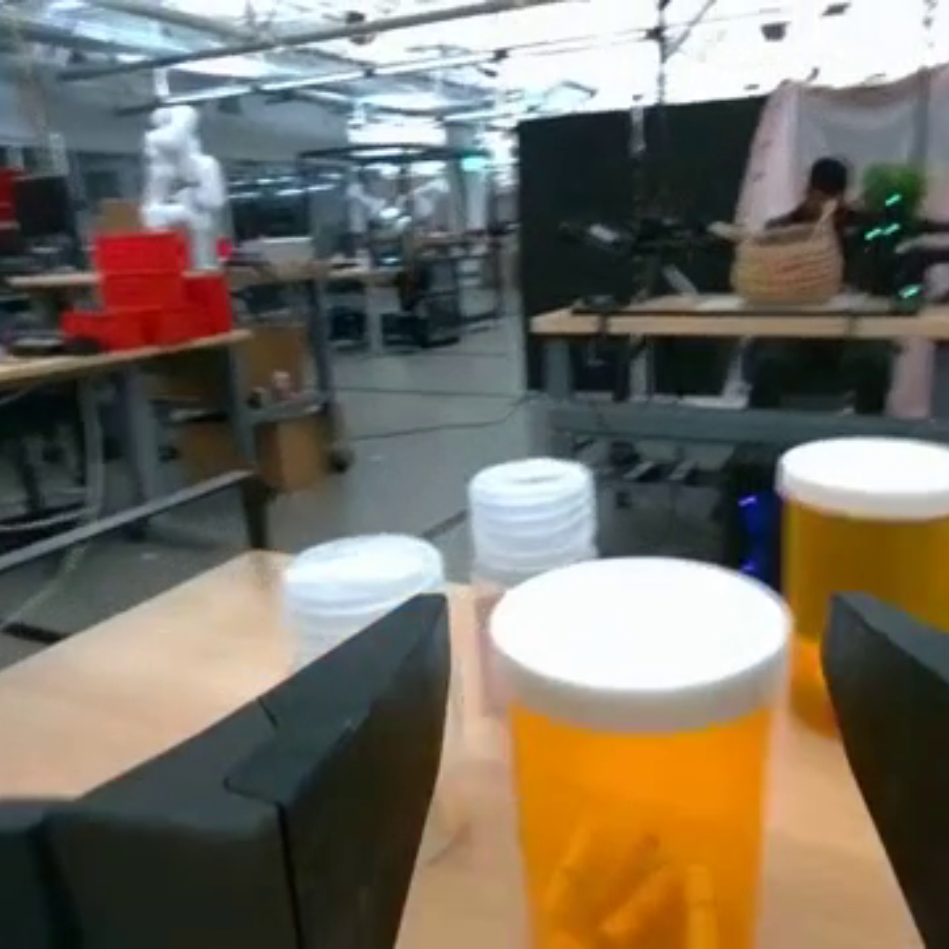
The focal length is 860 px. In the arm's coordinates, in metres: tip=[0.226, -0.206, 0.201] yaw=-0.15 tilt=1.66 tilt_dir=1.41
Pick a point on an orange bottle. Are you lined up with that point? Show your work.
Orange bottle: pixel (644, 739)
Where the gripper would land if it went straight down: (638, 709)
Error right in the picture ~ 0.001 m
Error up in the picture ~ 0.001 m
Picture right, in the arm's axes = (cos(yaw), sin(yaw)) = (cos(-0.15), sin(-0.15)) = (0.989, -0.149)
Picture up, in the arm's axes = (-sin(yaw), cos(yaw)) = (0.149, 0.989)
Move = error right * picture right + error up * picture up = 0.001 * (0.989, -0.149) + 0.001 * (0.149, 0.989) = (0.001, 0.001) m
Goal = tip + move = (0.226, -0.206) + (0.001, 0.001) = (0.227, -0.205) m
Length of the move = sqrt(0.001**2 + 0.001**2) = 0.001 m
Lined up (within 0.02 m)? 0.001 < 0.02, so yes
